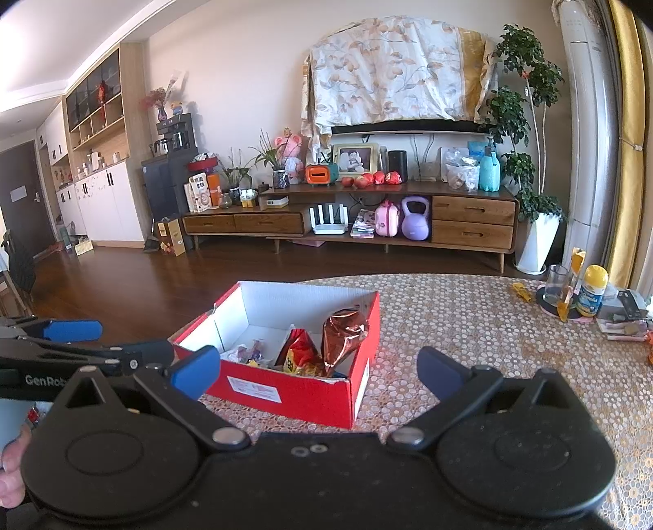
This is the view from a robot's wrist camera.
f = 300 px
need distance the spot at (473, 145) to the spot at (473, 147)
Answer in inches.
My estimate is 0.6in.
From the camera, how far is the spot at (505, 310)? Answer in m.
It's roughly 0.574m from the lens.
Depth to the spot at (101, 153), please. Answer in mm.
Approximately 3004mm.
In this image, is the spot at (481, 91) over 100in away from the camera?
No
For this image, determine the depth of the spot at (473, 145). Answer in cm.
Around 162.2cm.
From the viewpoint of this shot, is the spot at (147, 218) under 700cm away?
Yes
